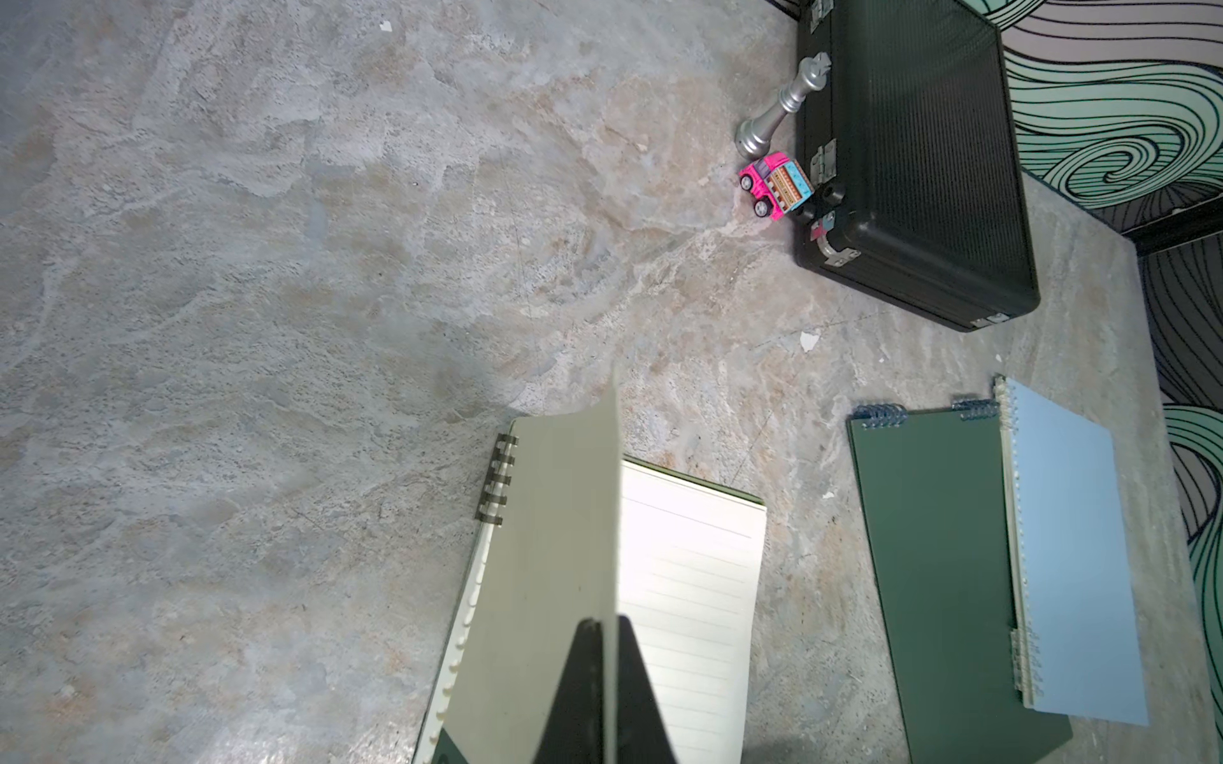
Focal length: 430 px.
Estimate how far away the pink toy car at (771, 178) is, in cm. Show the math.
True size ≈ 4.3 cm
Opposite edges: (761, 159), (789, 211)
Size in the image = √((789 - 761)² + (211 - 159)²) = 59 px
Depth = focal length · true size / size in the image = 430 · 4.3 / 59 = 31.3 cm
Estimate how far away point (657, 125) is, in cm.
32.9
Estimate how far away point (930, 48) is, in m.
0.369
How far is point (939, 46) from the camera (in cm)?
37.5
